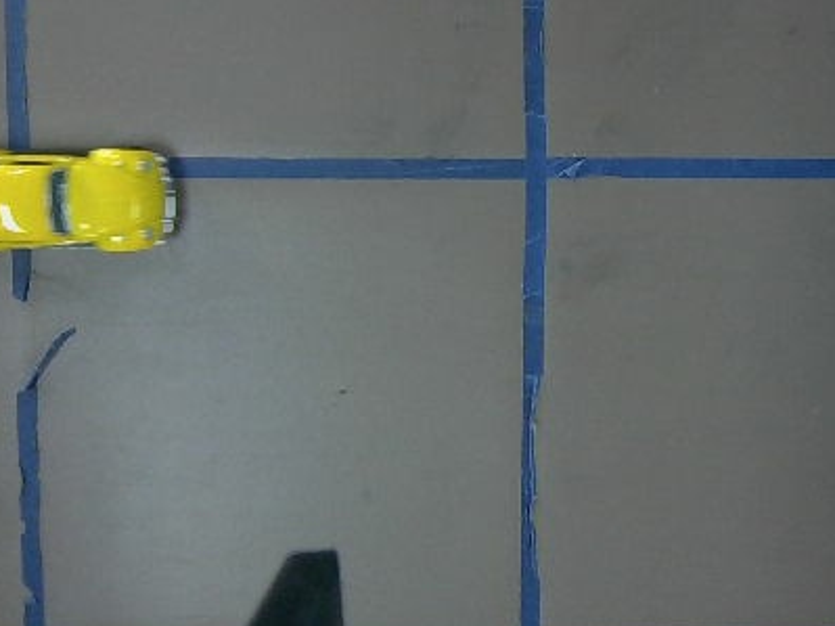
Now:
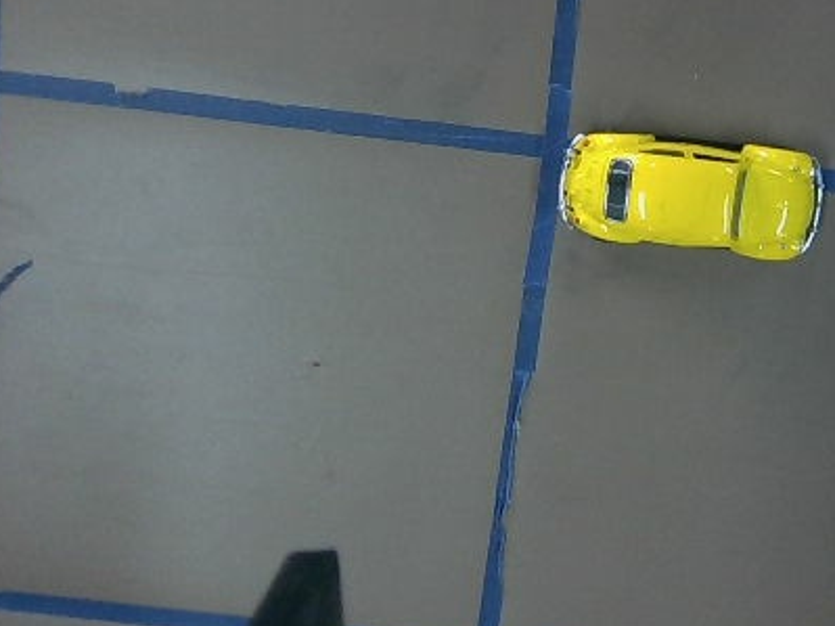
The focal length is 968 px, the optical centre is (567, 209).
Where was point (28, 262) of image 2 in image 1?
[72, 329]
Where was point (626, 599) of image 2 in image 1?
[653, 579]
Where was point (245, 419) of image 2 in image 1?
[284, 451]
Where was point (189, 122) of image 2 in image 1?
[206, 185]
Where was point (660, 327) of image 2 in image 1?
[652, 321]
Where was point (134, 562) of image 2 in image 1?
[195, 598]
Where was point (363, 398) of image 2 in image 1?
[389, 419]
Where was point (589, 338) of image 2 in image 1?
[589, 338]
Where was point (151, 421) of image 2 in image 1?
[198, 463]
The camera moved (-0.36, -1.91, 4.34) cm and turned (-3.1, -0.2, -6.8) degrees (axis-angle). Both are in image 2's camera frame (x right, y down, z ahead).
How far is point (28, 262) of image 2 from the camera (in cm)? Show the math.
Match in image 1: (72, 329)
Lens distortion: small
Corrected for the turn = (72, 329) rotated by (3.1, 0.2, 6.8) degrees = (70, 217)
Shift in y = 217 − 262 = -45 px
Pixels from centre = 217 − 209 = 8 px
Depth = (focal length × move down − pixels from centre × move ahead) ÷ shift = (968 × (-1.91) − 8 × 4.34) ÷ (-45) = (-1848.88 − 34.72) ÷ (-45) = -1883.6 ÷ (-45) = 41.9 cm
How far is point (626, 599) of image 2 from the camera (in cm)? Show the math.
Match in image 1: (653, 579)
Lens distortion: small
Corrected for the turn = (653, 579) rotated by (3.1, 0.2, 6.8) degrees = (614, 528)
Shift in y = 528 − 599 = -71 px
Pixels from centre = 528 − 209 = 319 px
Depth = (focal length × move down − pixels from centre × move ahead) ÷ shift = (968 × (-1.91) − 319 × 4.34) ÷ (-71) = (-1848.88 − 1384.46) ÷ (-71) = -3233.34 ÷ (-71) = 45.5 cm
